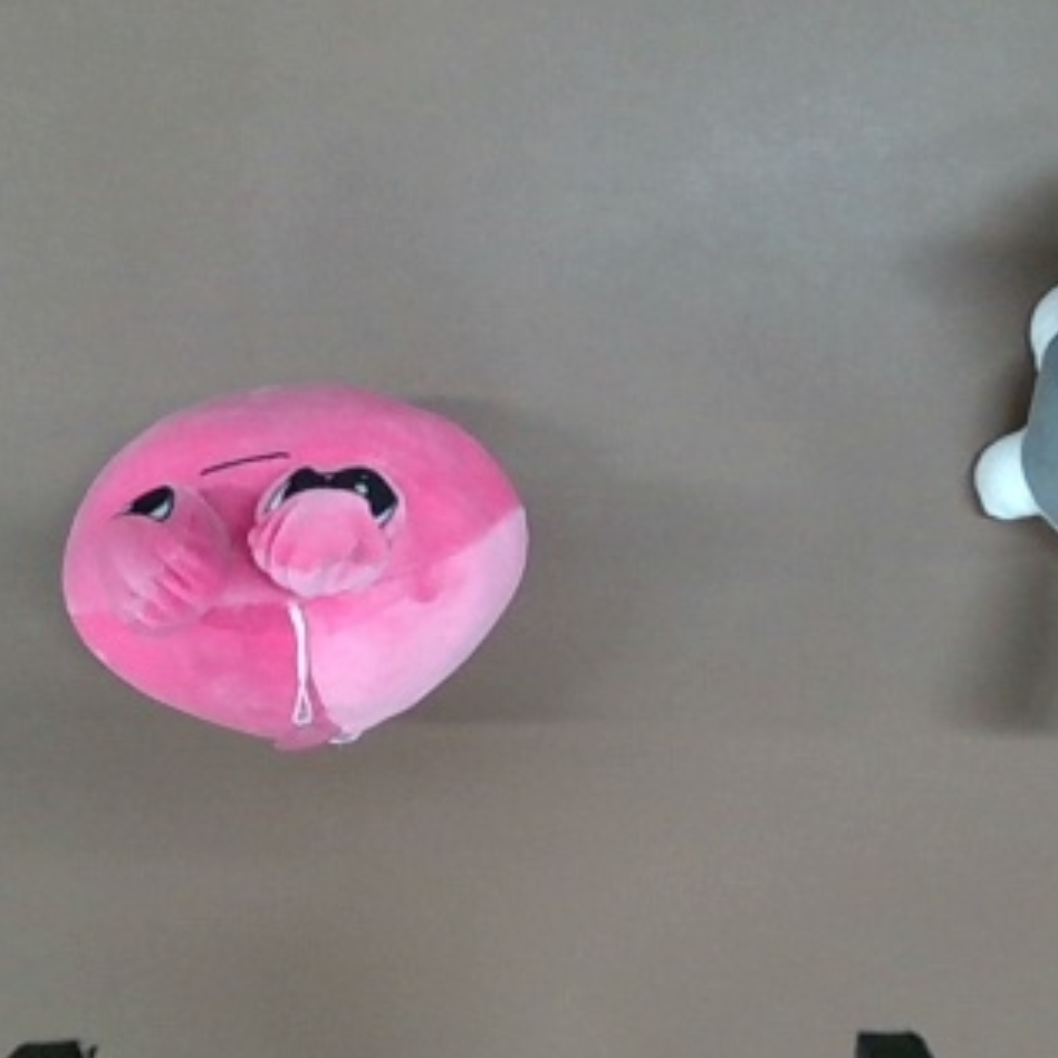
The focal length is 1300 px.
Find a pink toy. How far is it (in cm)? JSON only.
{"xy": [289, 557], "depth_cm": 42.9}
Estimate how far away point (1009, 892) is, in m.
0.656
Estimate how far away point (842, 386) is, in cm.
60.4
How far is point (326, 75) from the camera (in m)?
0.577
